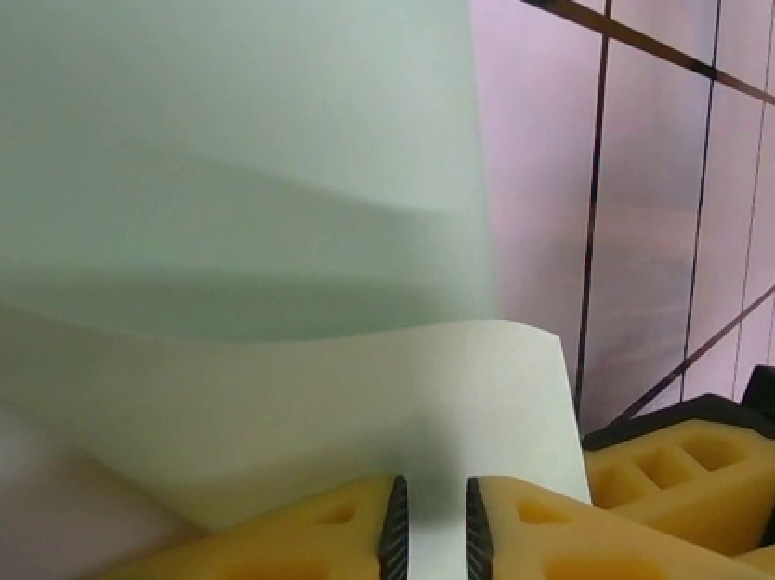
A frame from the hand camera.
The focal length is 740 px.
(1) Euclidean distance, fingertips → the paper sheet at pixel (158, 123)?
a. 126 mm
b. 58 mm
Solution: b. 58 mm
